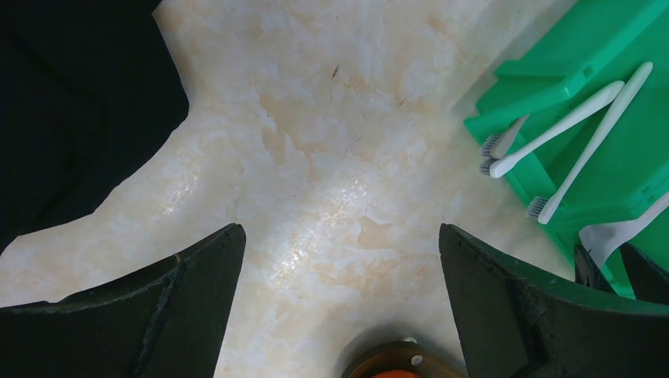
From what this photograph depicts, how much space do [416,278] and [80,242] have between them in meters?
0.267

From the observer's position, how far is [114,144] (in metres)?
0.193

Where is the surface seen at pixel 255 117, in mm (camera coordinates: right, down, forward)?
(-58, -49, 234)

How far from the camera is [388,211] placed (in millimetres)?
285

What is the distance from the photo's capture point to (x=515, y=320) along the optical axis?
3.30 inches

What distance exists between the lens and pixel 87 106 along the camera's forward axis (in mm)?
179

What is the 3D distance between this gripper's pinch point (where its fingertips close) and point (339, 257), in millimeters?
143

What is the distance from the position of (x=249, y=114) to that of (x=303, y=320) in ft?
0.597

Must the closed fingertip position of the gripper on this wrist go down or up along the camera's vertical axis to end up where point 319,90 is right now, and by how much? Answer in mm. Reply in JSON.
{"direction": "up", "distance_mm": 89}

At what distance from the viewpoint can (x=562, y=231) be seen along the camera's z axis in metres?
0.284

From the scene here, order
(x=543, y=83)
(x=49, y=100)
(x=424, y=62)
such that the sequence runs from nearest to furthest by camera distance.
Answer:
(x=49, y=100) → (x=543, y=83) → (x=424, y=62)

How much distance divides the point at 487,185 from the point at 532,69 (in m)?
0.106

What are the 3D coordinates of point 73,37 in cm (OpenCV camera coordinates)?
(-13.0, -7.4, 16.4)

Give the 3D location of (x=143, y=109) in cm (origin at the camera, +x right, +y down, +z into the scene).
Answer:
(-11.4, -4.6, 19.5)

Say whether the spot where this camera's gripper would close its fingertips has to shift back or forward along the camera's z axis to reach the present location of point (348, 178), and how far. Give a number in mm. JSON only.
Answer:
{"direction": "forward", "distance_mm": 117}

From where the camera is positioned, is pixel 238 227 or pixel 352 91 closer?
pixel 238 227

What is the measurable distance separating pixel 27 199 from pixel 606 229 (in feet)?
1.289

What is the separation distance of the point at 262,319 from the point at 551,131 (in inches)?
10.72

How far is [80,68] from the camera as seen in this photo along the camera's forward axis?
17.0 centimetres

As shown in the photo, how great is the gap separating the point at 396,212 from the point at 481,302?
18.4cm

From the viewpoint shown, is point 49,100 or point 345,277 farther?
point 345,277

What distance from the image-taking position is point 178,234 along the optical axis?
0.809 ft

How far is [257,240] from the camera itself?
26.4 centimetres

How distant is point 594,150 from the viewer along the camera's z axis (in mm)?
274

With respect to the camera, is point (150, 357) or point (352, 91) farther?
point (352, 91)

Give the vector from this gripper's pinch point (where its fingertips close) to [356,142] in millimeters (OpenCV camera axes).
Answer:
(12, -55, 109)

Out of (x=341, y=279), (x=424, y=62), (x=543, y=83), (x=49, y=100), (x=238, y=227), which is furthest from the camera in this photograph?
(x=341, y=279)
